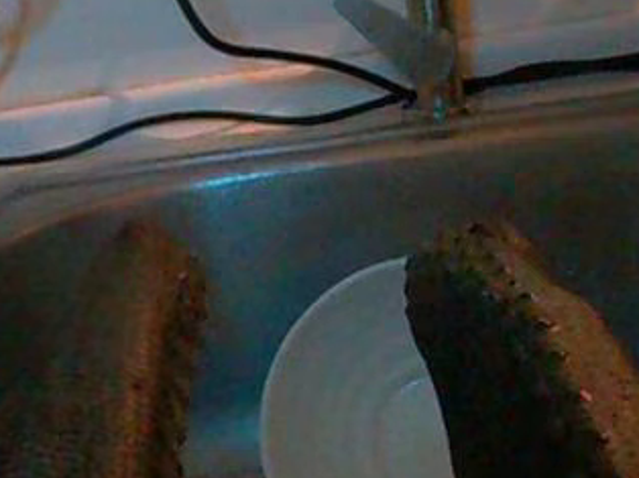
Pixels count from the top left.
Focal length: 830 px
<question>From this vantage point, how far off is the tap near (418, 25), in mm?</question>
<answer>449 mm</answer>
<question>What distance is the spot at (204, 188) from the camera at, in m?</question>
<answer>0.463 m</answer>
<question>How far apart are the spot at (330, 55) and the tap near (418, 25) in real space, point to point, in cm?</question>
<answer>8.4 cm</answer>
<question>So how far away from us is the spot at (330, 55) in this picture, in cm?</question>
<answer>51.7 cm</answer>
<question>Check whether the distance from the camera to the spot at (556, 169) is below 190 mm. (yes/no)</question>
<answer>no</answer>
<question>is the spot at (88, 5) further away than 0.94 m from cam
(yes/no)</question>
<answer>no</answer>
